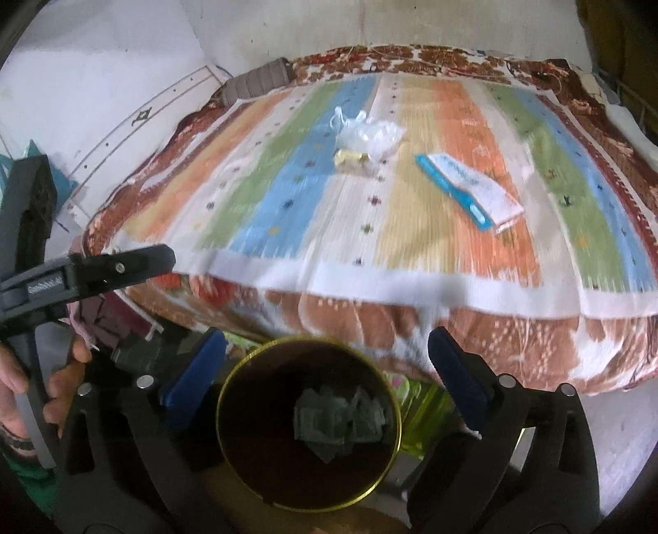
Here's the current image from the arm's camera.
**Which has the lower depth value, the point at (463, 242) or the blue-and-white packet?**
point at (463, 242)

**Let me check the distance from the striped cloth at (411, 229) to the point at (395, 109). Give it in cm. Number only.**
41.9

